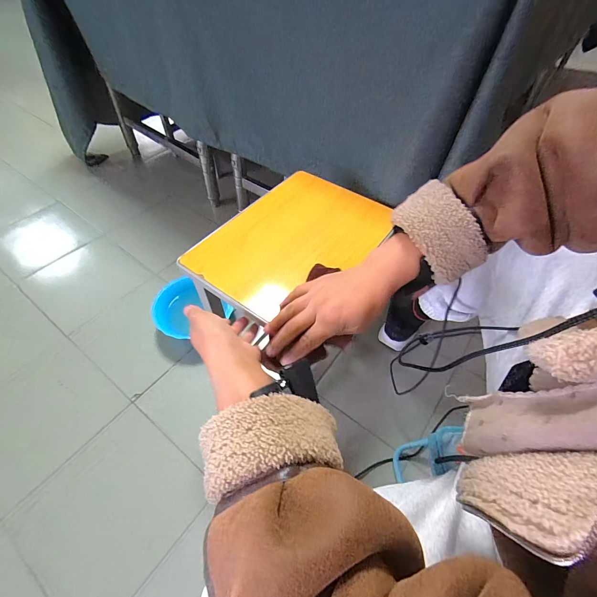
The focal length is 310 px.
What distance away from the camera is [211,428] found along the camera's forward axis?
253mm

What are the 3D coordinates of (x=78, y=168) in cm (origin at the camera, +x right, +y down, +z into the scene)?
(-95.3, -56.2, 135.7)

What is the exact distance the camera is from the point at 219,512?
229mm

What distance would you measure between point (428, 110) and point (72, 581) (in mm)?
1142

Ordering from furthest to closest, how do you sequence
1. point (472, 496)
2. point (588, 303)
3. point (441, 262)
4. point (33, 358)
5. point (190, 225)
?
1. point (190, 225)
2. point (33, 358)
3. point (588, 303)
4. point (441, 262)
5. point (472, 496)

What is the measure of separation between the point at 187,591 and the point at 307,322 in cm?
58.2

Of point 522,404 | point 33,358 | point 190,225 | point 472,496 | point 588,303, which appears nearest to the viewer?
point 472,496

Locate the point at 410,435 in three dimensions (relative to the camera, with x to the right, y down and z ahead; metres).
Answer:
(0.267, 0.327, 0.746)

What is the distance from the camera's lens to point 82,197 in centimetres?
130.5

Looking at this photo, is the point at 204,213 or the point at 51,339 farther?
the point at 204,213

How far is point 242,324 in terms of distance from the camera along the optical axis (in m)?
0.441

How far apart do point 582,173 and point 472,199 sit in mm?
81

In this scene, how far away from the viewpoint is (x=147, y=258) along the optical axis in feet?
3.557

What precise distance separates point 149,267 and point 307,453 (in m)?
1.004

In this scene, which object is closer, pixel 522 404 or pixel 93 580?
pixel 522 404

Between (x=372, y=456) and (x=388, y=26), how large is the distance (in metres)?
0.804

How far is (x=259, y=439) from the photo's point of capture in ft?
0.750

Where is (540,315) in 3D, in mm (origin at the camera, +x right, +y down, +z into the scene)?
(362, 26, 468)

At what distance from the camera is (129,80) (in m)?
0.955

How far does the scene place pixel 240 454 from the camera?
224 mm

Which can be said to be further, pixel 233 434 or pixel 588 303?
pixel 588 303

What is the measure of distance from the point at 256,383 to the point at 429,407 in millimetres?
639

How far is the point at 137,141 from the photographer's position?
4.745 feet
